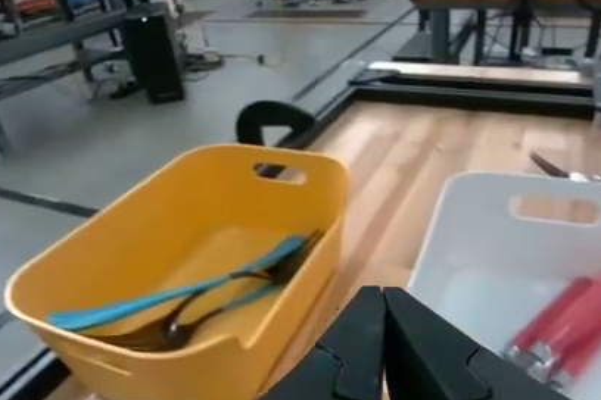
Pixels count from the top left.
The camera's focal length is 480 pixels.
would the orange bin located at (206, 215) be more than 10 cm across
A) Yes
B) No
A) Yes
Which is at less depth: the white bin located at (501, 259) or the orange bin located at (206, 215)?
A) the orange bin
B) the white bin
B) the white bin
From the orange bin located at (206, 215), how far is the white bin located at (501, 259)?
A) 8 cm
B) 24 cm
C) 14 cm
B) 24 cm
